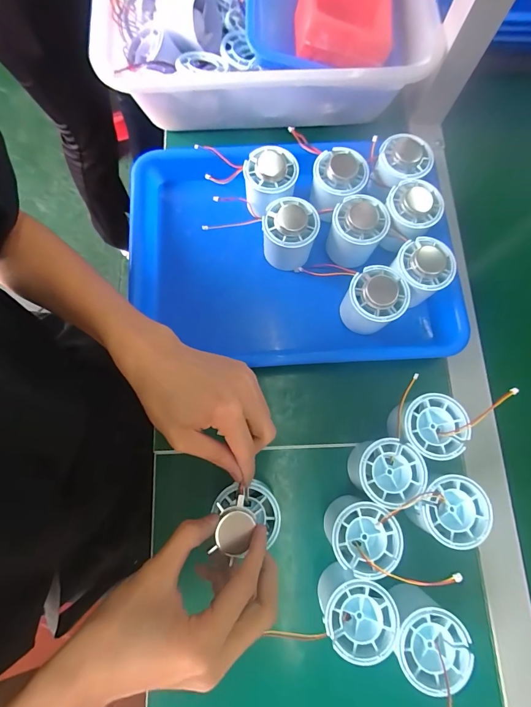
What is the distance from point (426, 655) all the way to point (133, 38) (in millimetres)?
644

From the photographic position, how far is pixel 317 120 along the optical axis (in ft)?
1.351

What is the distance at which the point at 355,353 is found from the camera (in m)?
0.337

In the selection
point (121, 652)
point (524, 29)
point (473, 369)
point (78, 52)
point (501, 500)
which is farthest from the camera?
point (78, 52)

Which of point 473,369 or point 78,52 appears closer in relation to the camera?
point 473,369

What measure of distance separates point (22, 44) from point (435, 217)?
60.9cm

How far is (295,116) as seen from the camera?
0.402 meters

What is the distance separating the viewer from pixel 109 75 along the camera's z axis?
1.109 feet

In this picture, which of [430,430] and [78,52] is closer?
[430,430]

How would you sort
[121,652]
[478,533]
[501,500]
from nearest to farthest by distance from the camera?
1. [121,652]
2. [478,533]
3. [501,500]

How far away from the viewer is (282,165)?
0.352 m

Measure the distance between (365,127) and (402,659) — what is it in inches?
21.54

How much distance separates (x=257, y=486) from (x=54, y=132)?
149.1cm

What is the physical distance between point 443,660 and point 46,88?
865 mm

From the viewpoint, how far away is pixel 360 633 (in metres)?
0.266

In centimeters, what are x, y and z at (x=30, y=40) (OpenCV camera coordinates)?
(-32.3, -43.1, 47.6)

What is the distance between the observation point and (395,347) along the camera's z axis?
34.2 cm

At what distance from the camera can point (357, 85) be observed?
1.167ft

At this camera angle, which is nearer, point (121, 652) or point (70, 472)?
point (121, 652)

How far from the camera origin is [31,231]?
0.958 ft

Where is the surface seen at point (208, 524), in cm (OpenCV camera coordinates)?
(-3.9, 11.7, 23.6)

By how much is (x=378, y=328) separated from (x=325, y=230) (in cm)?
13.1

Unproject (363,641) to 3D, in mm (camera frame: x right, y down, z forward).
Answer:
(74, 218, 262)
